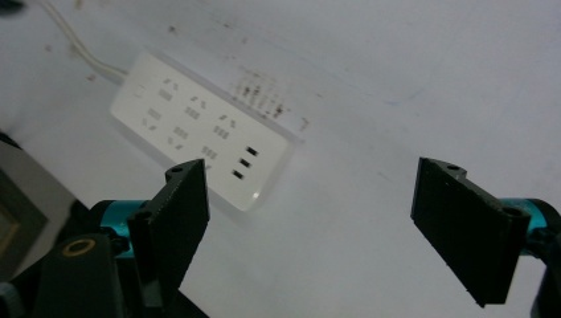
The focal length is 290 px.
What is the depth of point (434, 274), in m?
0.27
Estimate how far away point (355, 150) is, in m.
0.29
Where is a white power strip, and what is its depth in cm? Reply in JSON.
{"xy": [195, 127], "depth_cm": 31.1}
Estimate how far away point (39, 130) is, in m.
0.41
